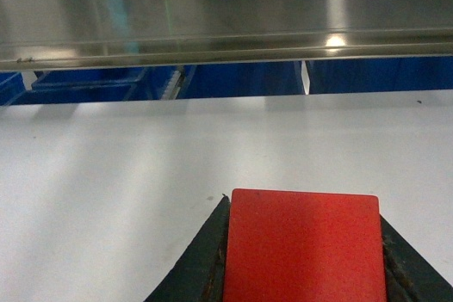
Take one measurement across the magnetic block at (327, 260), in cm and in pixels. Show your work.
Real size ≈ 3.5 cm
Edge pixels: (226, 260), (383, 260)
Apparent size = 383 − 226 = 157 px
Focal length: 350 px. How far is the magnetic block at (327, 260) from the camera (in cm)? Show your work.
Distance = focal length × real size / apparent size = 350 × 3.5 / 157 = 7.8 cm
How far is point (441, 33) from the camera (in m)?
0.389
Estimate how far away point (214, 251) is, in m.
0.072
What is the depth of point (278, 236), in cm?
7.8
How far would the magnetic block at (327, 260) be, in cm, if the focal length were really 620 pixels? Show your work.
Distance = focal length × real size / apparent size = 620 × 3.5 / 157 = 13.8 cm
